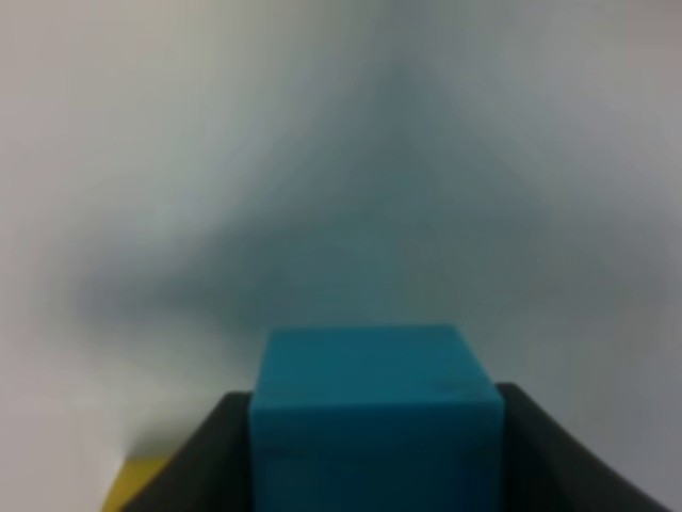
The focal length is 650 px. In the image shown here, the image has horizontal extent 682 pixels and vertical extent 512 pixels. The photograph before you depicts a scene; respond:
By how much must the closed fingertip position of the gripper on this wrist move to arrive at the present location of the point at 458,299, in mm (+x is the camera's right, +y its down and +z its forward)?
(26, -19, 39)

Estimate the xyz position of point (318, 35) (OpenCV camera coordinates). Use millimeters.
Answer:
(-6, -49, 145)

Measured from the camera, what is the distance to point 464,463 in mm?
110

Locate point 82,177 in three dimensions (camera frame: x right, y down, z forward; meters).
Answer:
(-0.059, -0.018, 0.148)

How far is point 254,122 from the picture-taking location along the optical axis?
148mm

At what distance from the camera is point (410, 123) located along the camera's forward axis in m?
0.150

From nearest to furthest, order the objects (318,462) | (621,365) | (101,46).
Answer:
(318,462) → (101,46) → (621,365)

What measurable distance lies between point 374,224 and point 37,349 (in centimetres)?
8.5

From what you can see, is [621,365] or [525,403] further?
[621,365]

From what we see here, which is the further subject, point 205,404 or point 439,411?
point 205,404

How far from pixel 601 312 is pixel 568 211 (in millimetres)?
27

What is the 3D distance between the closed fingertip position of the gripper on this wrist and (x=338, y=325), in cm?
4.1

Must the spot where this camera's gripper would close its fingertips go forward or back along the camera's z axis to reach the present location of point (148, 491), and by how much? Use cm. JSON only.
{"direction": "back", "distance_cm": 2.4}

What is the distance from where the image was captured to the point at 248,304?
15.7 centimetres

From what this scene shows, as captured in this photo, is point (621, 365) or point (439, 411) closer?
point (439, 411)

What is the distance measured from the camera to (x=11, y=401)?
0.158 m

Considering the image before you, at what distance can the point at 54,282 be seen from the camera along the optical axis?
0.501 ft

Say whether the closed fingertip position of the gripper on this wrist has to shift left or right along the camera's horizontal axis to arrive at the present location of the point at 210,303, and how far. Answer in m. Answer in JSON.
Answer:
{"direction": "left", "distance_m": 0.034}

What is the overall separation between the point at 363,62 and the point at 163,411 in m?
0.096

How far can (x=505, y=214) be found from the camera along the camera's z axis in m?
0.156

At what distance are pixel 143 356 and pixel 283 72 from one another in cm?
7.5

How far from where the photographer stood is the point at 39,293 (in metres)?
0.153

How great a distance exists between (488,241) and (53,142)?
4.04 inches

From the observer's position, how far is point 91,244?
15.1 centimetres

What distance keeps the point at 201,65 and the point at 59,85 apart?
31 mm

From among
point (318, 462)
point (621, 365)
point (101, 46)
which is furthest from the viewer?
point (621, 365)

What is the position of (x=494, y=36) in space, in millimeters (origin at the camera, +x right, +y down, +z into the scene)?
(34, -50, 148)
